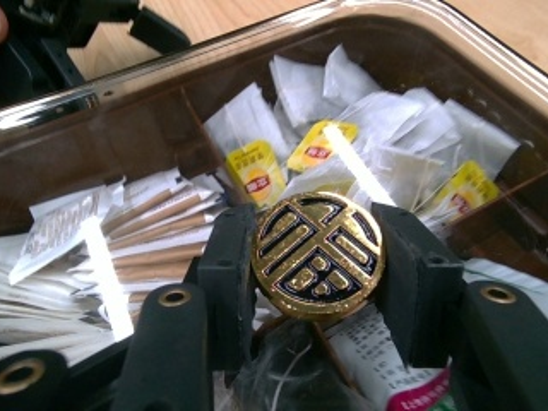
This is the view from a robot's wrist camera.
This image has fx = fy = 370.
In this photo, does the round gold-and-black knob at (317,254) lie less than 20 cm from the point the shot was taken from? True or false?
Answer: true
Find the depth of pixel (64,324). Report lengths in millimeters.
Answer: Approximately 128 mm.
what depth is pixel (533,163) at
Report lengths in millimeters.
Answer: 161 mm.
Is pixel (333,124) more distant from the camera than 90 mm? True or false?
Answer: true
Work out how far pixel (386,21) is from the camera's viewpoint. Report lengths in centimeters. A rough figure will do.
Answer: I'd say 20 cm.
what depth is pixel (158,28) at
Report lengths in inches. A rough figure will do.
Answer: Around 11 in.
